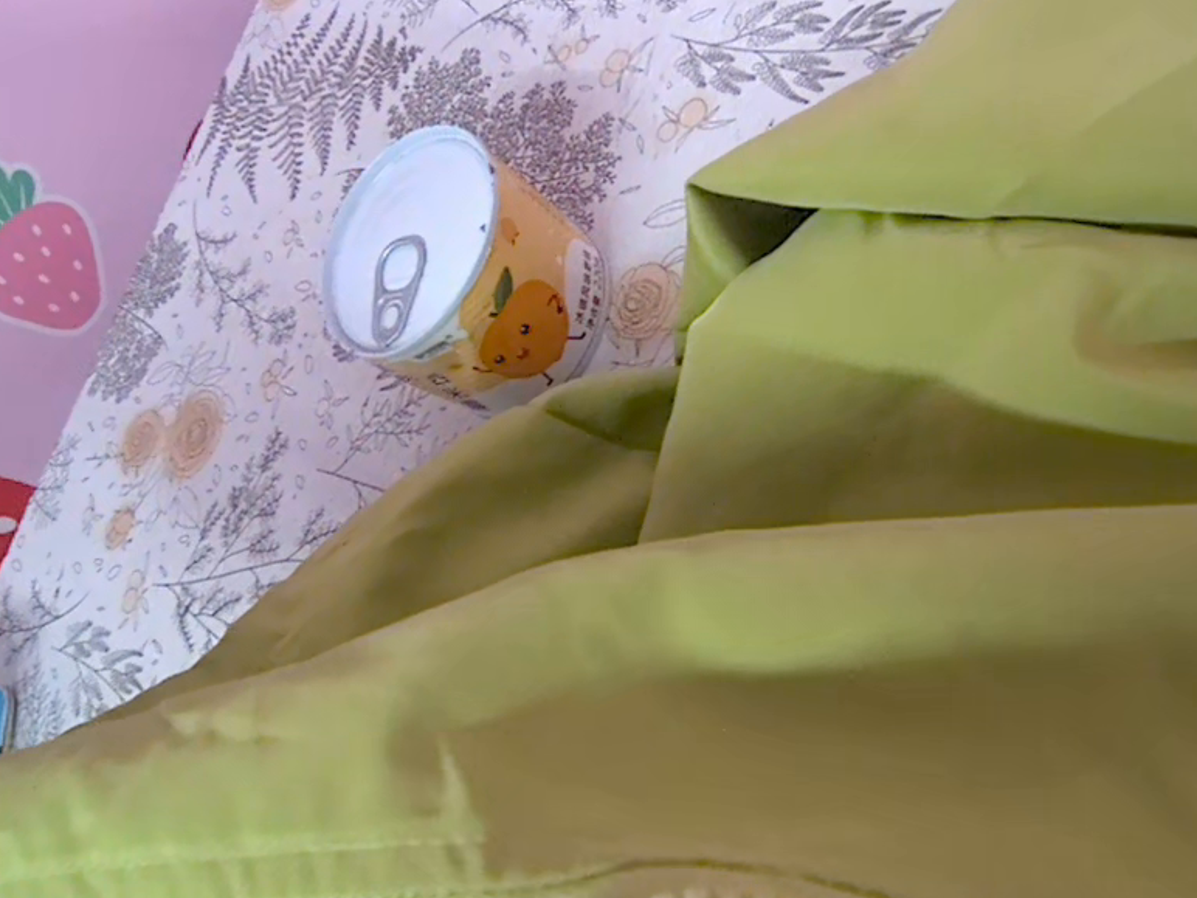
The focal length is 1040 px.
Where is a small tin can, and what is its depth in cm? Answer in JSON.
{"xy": [464, 276], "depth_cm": 31.2}
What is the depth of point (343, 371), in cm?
42.7
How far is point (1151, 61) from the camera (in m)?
0.181
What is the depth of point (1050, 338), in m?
0.178
